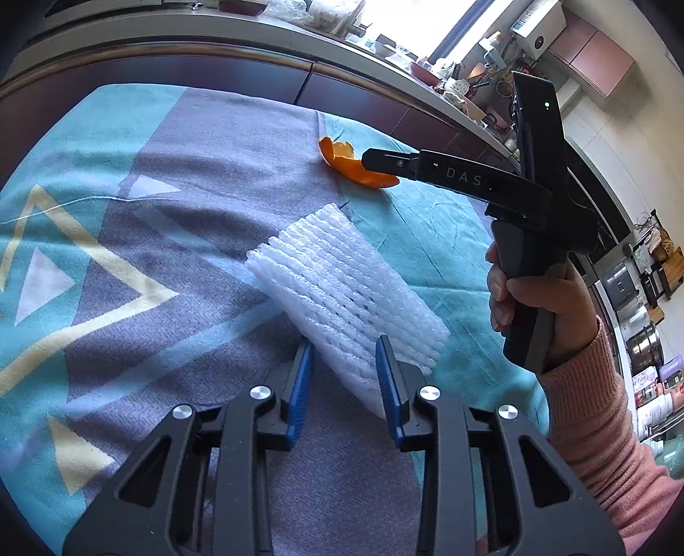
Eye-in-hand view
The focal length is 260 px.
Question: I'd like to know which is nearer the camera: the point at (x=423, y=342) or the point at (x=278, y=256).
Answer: The point at (x=278, y=256)

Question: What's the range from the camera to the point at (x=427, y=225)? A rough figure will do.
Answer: 0.26 m

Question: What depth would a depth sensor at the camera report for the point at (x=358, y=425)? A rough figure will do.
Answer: 0.12 m

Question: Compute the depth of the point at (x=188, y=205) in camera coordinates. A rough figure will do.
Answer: 0.13 m

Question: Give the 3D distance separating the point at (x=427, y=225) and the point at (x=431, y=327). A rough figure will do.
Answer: 0.14 m

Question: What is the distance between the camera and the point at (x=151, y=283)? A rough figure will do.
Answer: 0.10 m

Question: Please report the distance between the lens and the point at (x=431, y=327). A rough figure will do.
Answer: 0.15 m

